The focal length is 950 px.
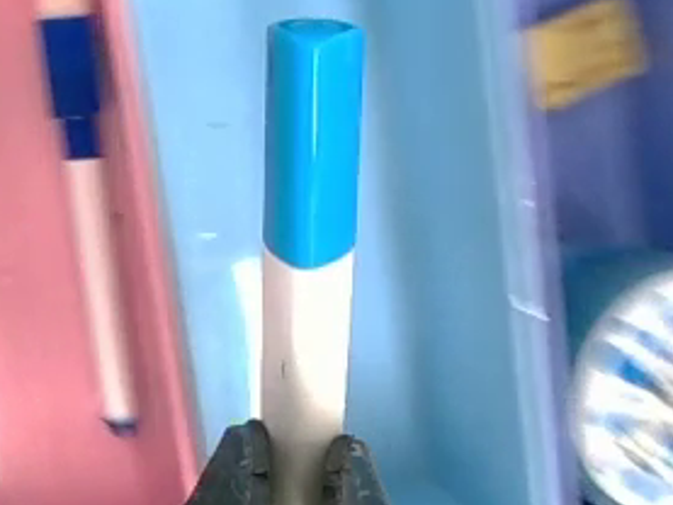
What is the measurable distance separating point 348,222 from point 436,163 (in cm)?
10.7

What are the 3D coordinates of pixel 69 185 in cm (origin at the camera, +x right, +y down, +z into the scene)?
(-6.6, -1.6, 23.3)

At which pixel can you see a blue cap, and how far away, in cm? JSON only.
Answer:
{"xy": [314, 151], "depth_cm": 12.4}

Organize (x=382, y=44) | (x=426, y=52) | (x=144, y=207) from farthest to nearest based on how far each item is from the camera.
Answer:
(x=382, y=44) > (x=426, y=52) > (x=144, y=207)

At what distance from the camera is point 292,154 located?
125mm

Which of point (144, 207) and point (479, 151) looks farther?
point (479, 151)

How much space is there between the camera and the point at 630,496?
209 mm

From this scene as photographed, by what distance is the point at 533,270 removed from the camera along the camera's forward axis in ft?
0.651

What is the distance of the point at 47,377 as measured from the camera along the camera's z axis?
241mm

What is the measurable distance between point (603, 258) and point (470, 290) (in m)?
0.033

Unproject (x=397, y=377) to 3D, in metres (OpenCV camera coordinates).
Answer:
(0.017, 0.035, 0.266)

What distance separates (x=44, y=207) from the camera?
237mm

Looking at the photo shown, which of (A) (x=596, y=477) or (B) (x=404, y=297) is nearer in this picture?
(A) (x=596, y=477)

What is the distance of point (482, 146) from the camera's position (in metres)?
0.208

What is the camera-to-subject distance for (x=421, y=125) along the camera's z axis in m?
0.239

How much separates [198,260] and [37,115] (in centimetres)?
5.4

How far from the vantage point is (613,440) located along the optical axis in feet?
0.676
